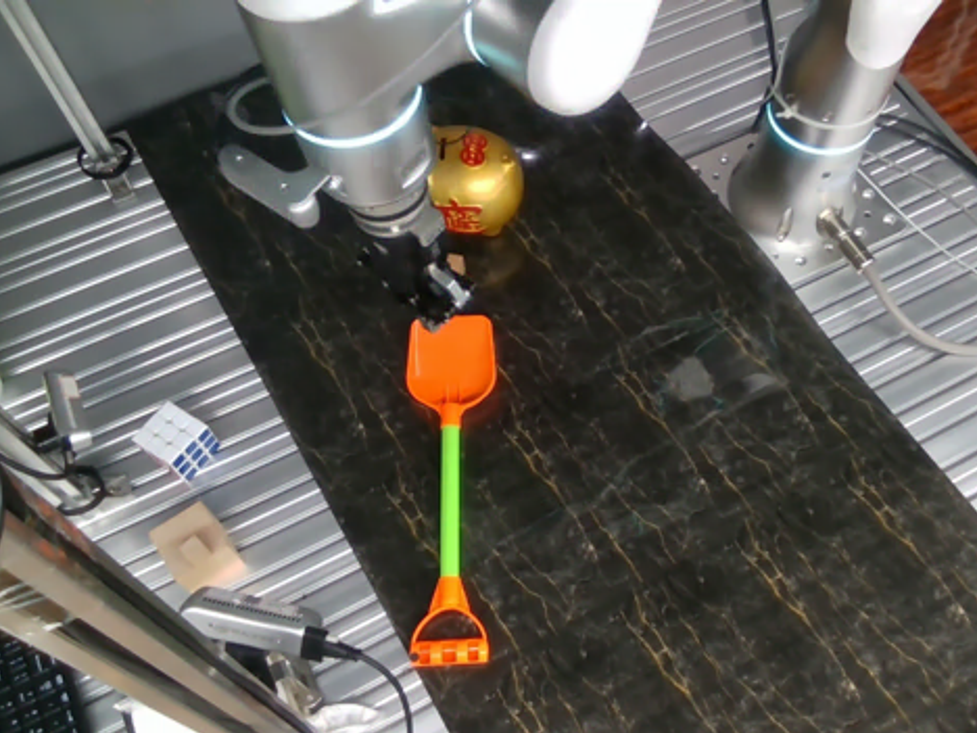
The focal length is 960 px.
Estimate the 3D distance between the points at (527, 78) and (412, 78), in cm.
10.4
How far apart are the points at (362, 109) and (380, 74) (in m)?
0.03
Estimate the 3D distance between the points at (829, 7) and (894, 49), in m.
0.08
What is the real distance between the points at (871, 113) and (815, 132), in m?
0.06
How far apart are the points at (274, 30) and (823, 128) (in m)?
0.65
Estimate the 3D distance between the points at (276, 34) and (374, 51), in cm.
6.1
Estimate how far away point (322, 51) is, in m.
0.60
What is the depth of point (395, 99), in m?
0.66
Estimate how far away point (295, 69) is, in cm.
61.4
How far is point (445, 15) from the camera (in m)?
0.62
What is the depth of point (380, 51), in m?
0.62
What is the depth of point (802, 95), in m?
1.03
